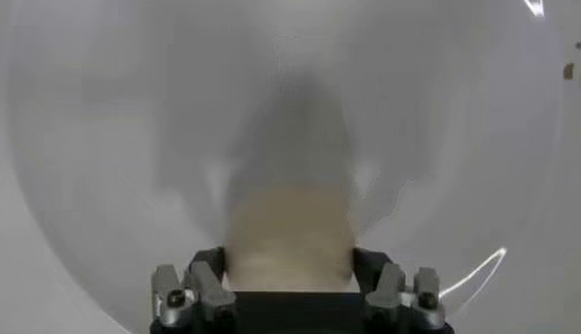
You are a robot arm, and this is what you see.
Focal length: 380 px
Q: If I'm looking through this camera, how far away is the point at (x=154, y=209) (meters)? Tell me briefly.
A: In this image, the depth of the point at (x=154, y=209) is roughly 0.227 m.
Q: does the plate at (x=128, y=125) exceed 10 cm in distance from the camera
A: yep
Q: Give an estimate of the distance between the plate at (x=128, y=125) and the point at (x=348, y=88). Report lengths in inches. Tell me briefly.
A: distance from the plate at (x=128, y=125) to the point at (x=348, y=88) is roughly 5.3 in
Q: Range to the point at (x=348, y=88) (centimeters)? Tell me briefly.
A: From where the picture was taken, the point at (x=348, y=88) is about 23.8 cm away.
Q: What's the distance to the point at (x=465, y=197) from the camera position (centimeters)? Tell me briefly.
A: The camera sees the point at (x=465, y=197) at a depth of 25.7 cm.
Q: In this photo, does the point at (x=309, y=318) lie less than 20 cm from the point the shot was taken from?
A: yep
